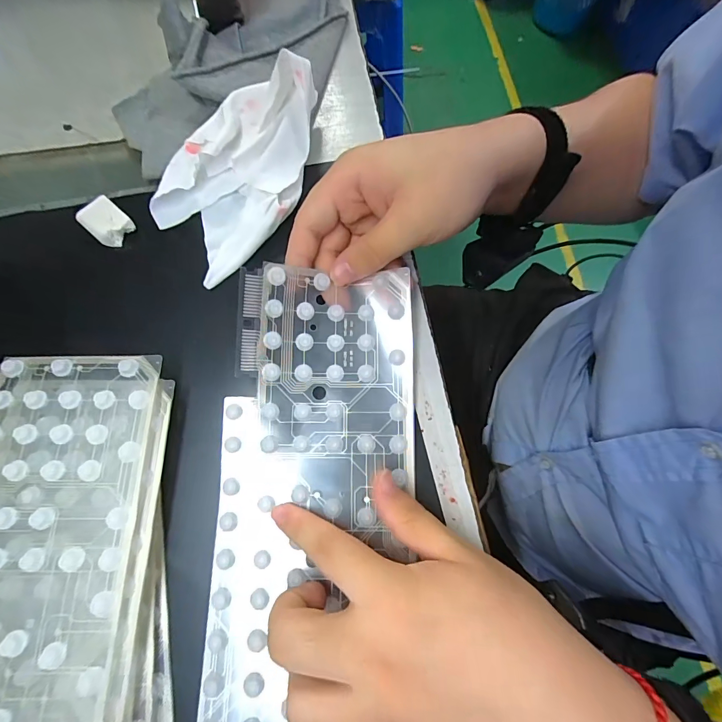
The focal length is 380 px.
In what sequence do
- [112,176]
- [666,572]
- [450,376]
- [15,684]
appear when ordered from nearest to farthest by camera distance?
[15,684] → [666,572] → [112,176] → [450,376]

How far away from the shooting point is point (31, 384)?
0.22m

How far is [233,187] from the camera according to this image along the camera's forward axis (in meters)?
0.27

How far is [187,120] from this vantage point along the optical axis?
292 mm

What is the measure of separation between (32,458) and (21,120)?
281 mm

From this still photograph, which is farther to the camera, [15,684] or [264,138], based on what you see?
[264,138]

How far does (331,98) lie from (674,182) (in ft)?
0.88

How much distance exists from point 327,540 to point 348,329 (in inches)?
4.70

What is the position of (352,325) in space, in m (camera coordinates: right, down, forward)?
(-0.006, -0.022, 0.239)

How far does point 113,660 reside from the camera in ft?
0.60

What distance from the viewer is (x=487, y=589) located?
16.3 cm

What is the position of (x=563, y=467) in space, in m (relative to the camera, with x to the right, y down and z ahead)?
(0.163, 0.085, 0.309)

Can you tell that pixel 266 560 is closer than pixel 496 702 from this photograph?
No

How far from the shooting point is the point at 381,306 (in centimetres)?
23.8

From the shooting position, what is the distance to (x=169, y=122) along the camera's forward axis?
294 millimetres

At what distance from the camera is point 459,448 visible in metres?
0.23

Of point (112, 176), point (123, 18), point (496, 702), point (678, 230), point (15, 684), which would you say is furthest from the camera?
point (123, 18)

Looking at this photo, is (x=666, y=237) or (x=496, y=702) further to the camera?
(x=666, y=237)

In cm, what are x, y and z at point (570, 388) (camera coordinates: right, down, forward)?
(17.6, 2.3, 32.4)

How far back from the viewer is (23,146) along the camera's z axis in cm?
29.6

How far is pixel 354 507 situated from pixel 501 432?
0.692 ft

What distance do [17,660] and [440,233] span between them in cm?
29.8

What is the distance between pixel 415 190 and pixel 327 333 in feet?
0.31
